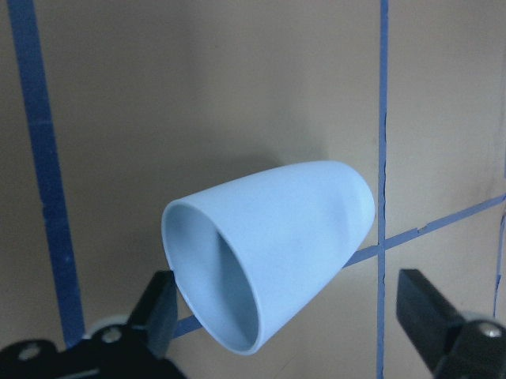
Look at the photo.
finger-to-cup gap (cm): 2
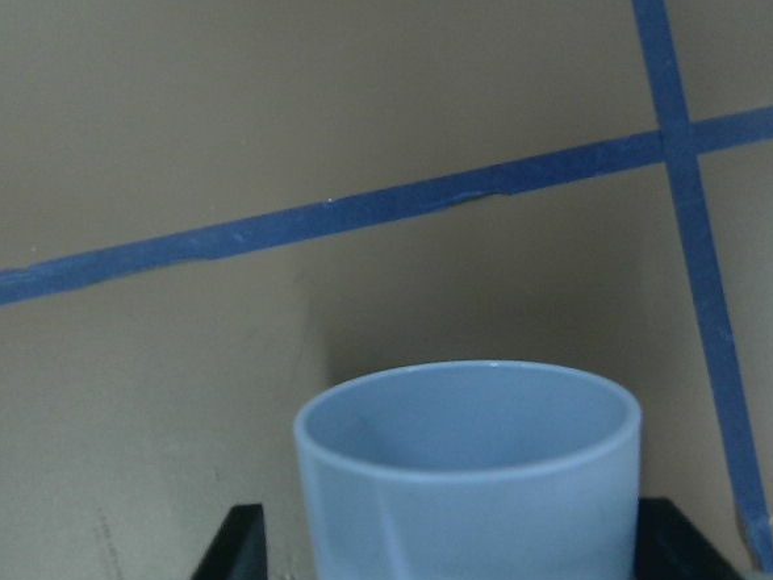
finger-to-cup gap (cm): 5
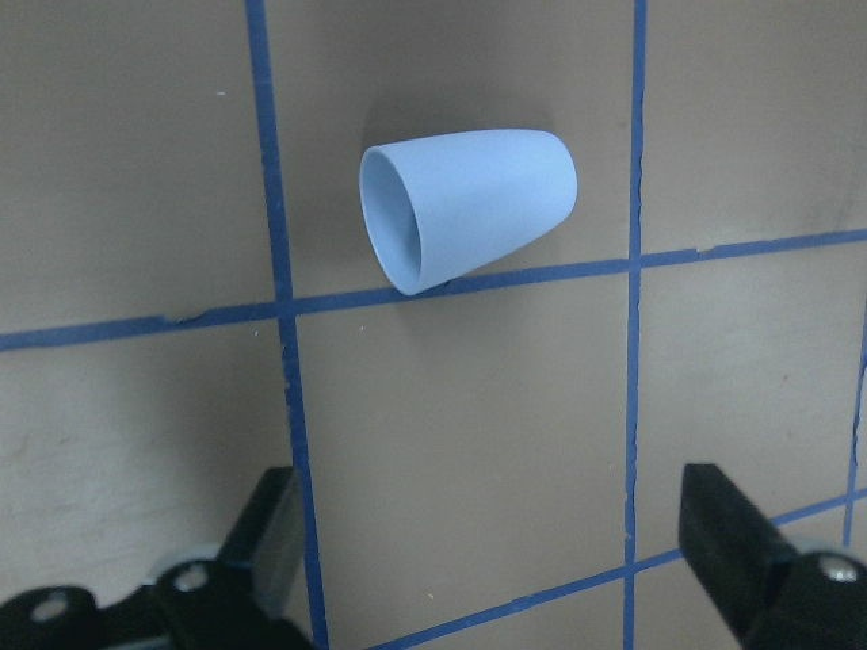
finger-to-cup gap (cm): 18
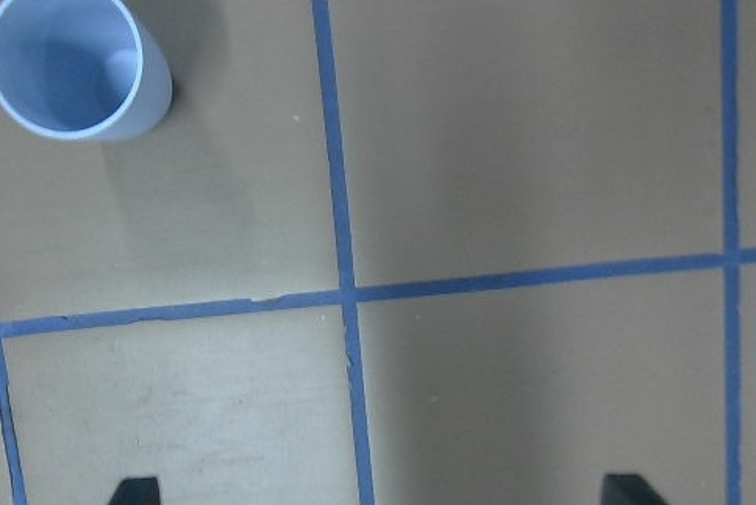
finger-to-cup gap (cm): 37
